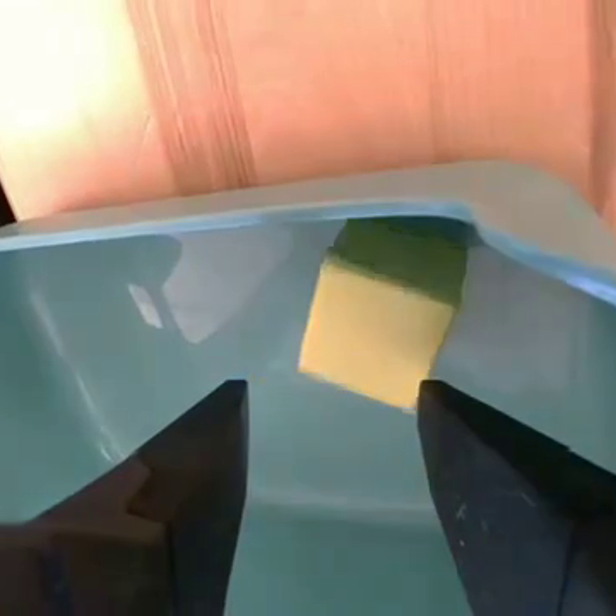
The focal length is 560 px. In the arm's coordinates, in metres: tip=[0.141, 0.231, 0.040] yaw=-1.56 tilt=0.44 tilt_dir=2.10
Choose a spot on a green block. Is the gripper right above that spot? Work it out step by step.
Green block: at (379, 334)
Where the gripper would land: (367, 356)
Offset right in the image ~ 0.001 m
Offset up in the image ~ 0.005 m
Image right, in the arm's axes = (cos(yaw), sin(yaw)) = (cos(-1.56), sin(-1.56)) = (0.011, -1.000)
Image up, in the arm's axes = (-sin(yaw), cos(yaw)) = (1.000, 0.011)
Move = offset right * image right + offset up * image up = 0.001 * (0.011, -1.000) + 0.005 * (1.000, 0.011) = (0.005, -0.001) m
New position = tip + move = (0.141, 0.231) + (0.005, -0.001) = (0.146, 0.230) m
Length of the move = sqrt(0.005**2 + (-0.001)**2) = 0.005 m
Lined up (within 0.02 m)? 0.005 < 0.02, so yes
